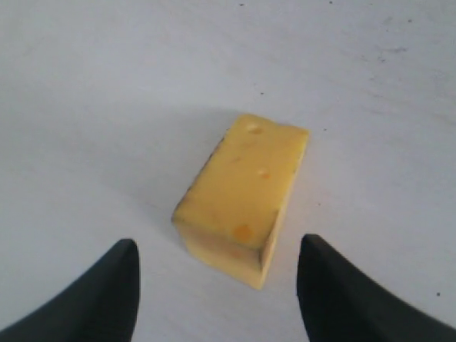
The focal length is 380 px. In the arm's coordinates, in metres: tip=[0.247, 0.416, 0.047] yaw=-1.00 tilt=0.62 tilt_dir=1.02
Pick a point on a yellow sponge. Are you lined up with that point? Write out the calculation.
Yellow sponge: pixel (241, 197)
Spot straight below the gripper: (226, 261)
Error right in the picture ≈ 0.007 m
Error up in the picture ≈ 0.022 m
Picture right, in the arm's axes = (cos(yaw), sin(yaw)) = (cos(-1.00), sin(-1.00)) = (0.540, -0.841)
Picture up, in the arm's axes = (-sin(yaw), cos(yaw)) = (0.841, 0.540)
Move = error right * picture right + error up * picture up = 0.007 * (0.540, -0.841) + 0.022 * (0.841, 0.540) = (0.022, 0.006) m
Goal = tip + move = (0.247, 0.416) + (0.022, 0.006) = (0.269, 0.422) m
Length of the move = sqrt(0.022^2 + 0.006^2) = 0.023 m
Lined up (within 0.02 m)? 0.023 >= 0.02, so no
